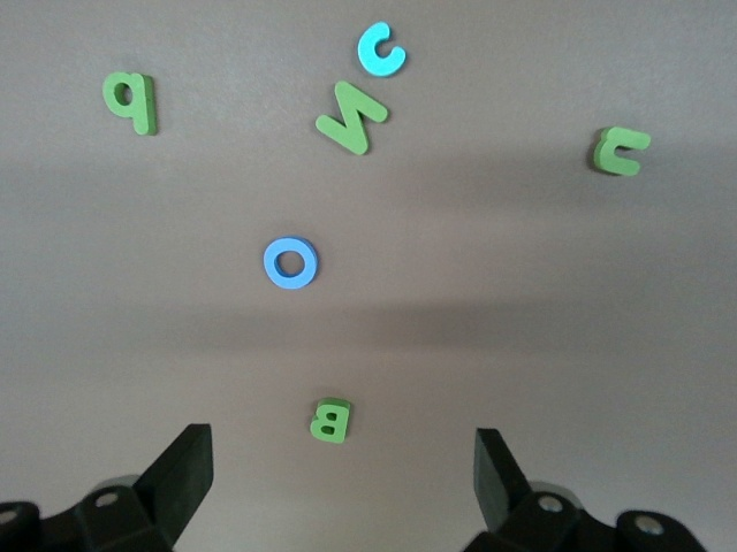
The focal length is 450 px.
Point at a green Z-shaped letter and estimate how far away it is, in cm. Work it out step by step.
Location: (354, 102)
Endpoints: (337, 142), (366, 93)
Apparent size = √((366 − 337)² + (142 − 93)²) = 57 px
Actual size ≈ 3.0 cm
Distance = focal length × actual size ÷ apparent size = 450 × 3.0 ÷ 57 = 23.7 cm
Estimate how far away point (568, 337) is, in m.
0.290
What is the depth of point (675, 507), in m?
0.330
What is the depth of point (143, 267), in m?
0.289
